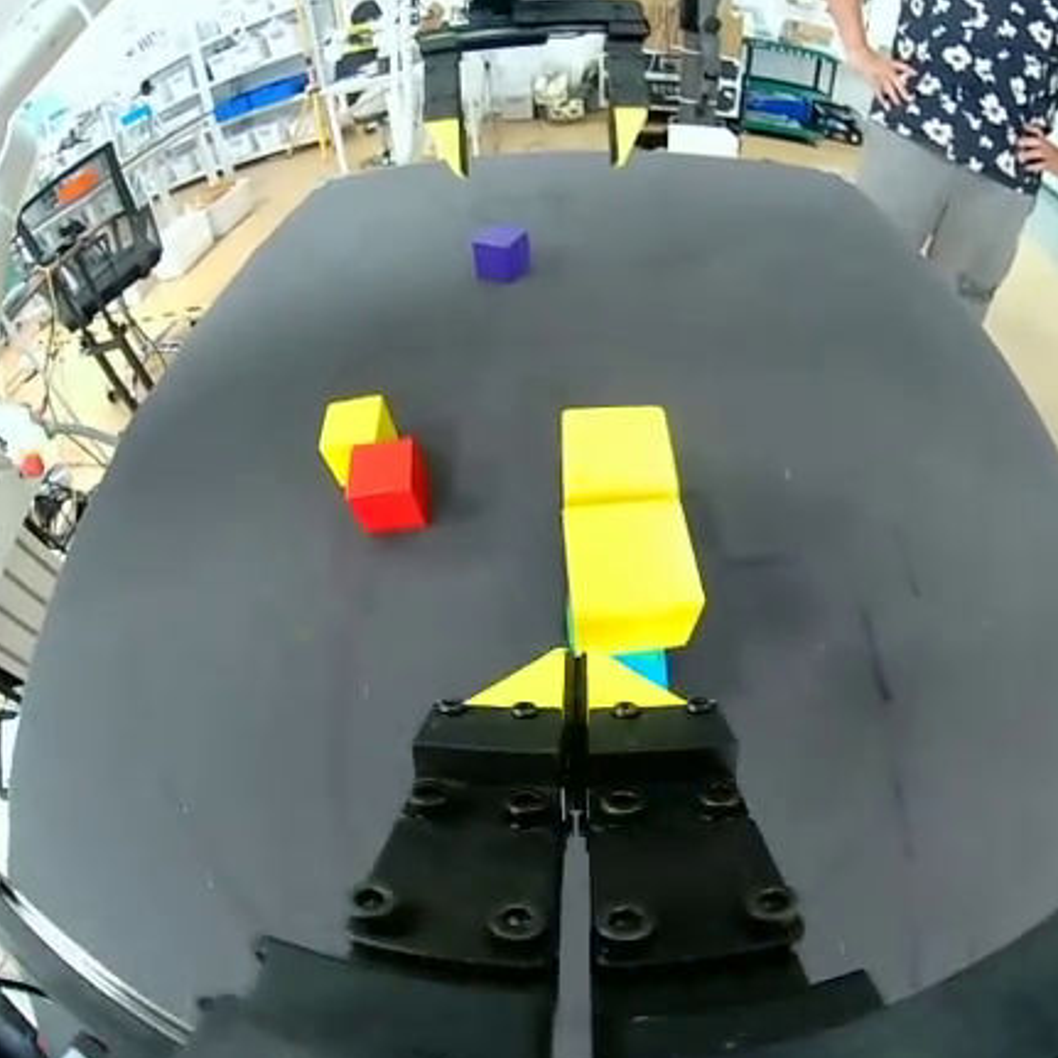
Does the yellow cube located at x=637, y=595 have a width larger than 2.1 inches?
Nope.
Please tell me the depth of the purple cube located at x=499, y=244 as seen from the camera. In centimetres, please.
33.4 centimetres.
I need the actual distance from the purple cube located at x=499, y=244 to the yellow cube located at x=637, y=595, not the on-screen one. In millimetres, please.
297 millimetres.
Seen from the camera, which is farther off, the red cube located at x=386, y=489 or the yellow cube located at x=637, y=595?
The red cube.
